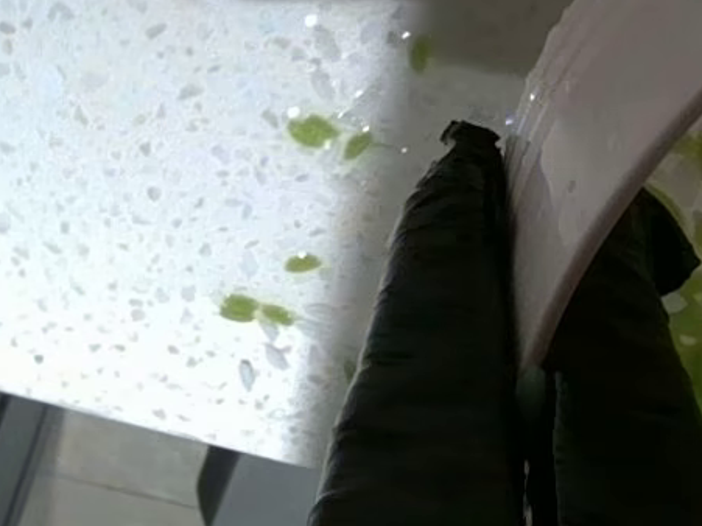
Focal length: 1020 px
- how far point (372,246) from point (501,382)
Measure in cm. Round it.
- 15 centimetres
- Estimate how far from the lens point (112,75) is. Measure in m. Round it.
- 0.22 metres
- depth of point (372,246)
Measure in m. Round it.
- 0.25 metres
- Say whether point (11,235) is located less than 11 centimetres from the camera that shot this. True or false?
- false
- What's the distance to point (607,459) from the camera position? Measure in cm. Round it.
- 9 centimetres
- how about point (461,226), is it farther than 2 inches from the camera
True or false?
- true
